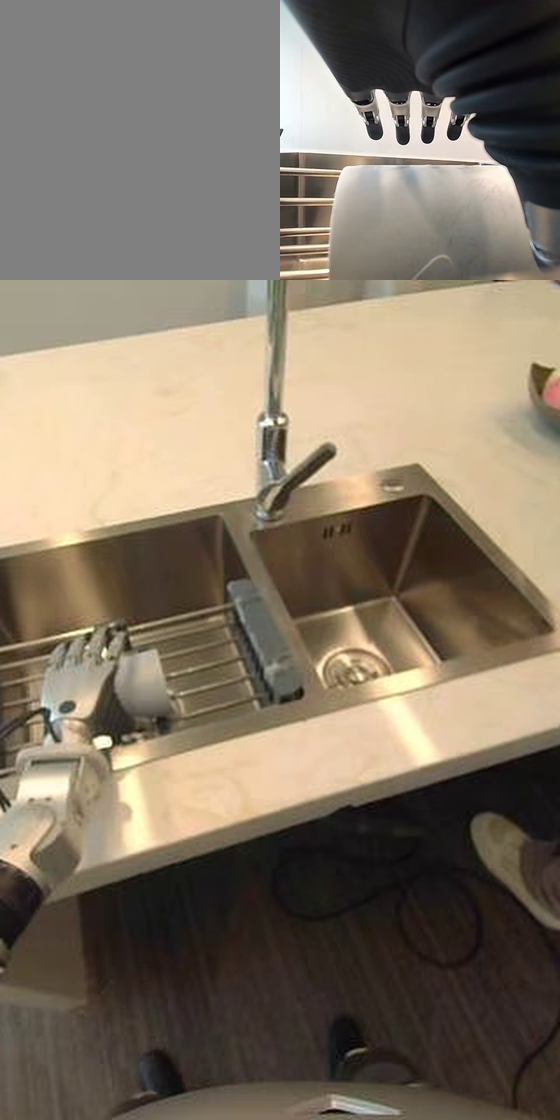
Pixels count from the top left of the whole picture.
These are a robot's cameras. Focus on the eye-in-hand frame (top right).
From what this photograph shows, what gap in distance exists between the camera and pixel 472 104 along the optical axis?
0.06 m

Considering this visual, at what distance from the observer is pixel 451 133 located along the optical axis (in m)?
0.20

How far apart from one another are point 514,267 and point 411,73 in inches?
3.38

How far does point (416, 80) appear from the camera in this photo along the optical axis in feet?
0.26

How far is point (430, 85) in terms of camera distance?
77 millimetres

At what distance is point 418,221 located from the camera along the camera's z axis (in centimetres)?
6.4

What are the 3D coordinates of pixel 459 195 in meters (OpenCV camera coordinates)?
(0.017, 0.023, 0.073)

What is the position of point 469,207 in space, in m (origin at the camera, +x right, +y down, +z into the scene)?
(0.020, 0.027, 0.070)

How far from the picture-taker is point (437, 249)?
0.201 ft

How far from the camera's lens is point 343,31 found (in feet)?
0.21

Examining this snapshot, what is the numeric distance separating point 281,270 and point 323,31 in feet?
0.67

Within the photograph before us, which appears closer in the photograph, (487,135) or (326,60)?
(487,135)

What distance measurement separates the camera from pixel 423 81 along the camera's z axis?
0.07m

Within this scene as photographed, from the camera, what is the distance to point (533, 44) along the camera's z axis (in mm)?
49

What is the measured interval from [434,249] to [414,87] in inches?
2.68

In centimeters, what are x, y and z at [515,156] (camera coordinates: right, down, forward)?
(3.1, 0.5, 5.5)

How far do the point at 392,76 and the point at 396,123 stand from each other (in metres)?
0.08

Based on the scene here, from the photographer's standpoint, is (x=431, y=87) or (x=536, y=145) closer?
(x=536, y=145)

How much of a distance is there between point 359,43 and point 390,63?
1.3 centimetres
